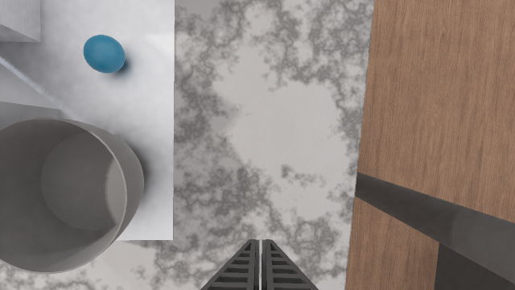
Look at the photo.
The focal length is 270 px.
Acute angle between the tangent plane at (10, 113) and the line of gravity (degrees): 0
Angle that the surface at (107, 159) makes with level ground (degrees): 0
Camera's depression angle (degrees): 86
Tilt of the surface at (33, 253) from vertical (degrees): 4
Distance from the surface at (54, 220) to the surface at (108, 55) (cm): 18.3
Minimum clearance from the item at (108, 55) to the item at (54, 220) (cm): 5.5
